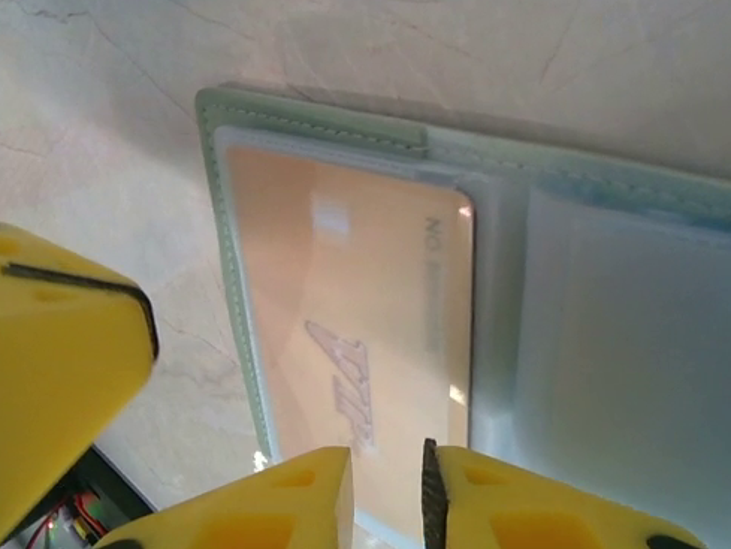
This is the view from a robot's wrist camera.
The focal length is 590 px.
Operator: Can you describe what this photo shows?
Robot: A pale green holder with clear plastic pockets lies open on a light, marbled surface. A tan or orange-gold card sits in the left pocket. Yellow gripper parts reach in from the left and bottom edges, and some wires show in the lower left corner.
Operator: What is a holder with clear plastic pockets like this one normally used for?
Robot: It is used to store cards and keep them protected.
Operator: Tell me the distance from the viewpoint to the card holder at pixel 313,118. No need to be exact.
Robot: 106 mm or so.
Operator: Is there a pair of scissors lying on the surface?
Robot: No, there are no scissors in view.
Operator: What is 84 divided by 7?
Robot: It is 12.
